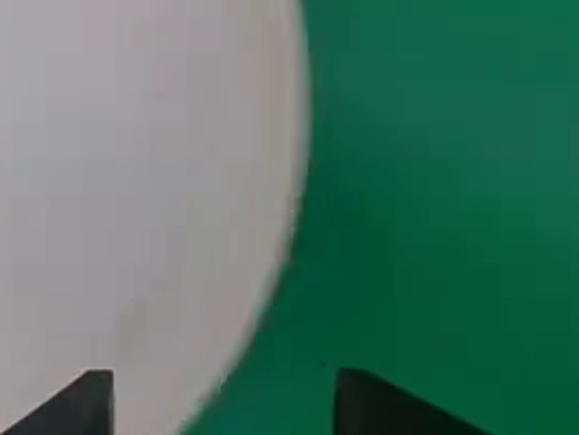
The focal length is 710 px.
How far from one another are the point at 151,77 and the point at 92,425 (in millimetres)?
89

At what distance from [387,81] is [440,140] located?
18 mm

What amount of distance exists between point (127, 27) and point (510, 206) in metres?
0.095

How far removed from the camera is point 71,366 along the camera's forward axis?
0.161 m

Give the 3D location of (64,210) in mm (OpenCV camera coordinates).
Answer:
(-50, -2, 153)

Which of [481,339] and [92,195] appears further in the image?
[481,339]

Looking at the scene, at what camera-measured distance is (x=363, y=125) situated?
16.4cm

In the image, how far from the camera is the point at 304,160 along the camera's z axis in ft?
0.533

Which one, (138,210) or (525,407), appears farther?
(525,407)

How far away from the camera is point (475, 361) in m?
0.181

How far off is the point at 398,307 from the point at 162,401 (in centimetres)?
6.0

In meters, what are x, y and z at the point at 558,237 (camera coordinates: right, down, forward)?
(0.061, 0.005, 0.179)

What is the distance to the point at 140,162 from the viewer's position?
155 millimetres

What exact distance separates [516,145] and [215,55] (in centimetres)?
7.1

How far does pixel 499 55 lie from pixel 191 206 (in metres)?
0.074

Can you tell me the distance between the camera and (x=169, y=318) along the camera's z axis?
0.163m

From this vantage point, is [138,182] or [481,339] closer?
[138,182]

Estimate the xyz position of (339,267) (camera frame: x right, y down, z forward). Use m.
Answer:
(0.011, 0.012, 0.169)

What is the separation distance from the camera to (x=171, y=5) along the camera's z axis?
0.492ft

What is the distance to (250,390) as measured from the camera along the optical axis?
17.1cm

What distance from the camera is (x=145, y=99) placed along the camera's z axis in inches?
6.00
